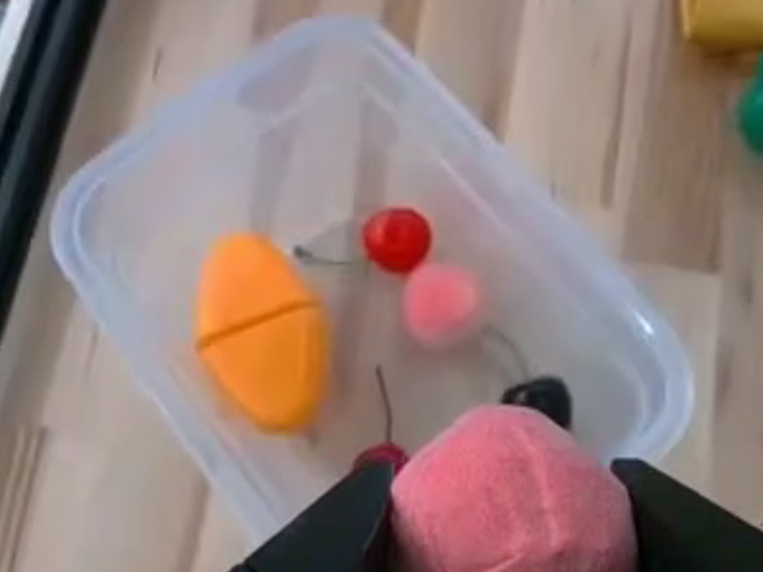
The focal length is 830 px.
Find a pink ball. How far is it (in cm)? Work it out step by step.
Position in the image: (443, 301)
Endpoints: (443, 263), (443, 347)
Apparent size = 347 - 263 = 84 px
Real size ≈ 3.0 cm
Depth = focal length × real size / apparent size = 830 × 3.0 / 84 = 29.6 cm
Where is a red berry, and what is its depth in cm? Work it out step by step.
Position in the image: (398, 235)
Endpoints: (362, 240), (431, 240)
Apparent size = 431 - 362 = 69 px
Real size ≈ 2.6 cm
Depth = focal length × real size / apparent size = 830 × 2.6 / 69 = 31.3 cm
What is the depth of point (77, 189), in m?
0.245
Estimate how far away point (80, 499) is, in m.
0.304
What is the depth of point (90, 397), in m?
0.314
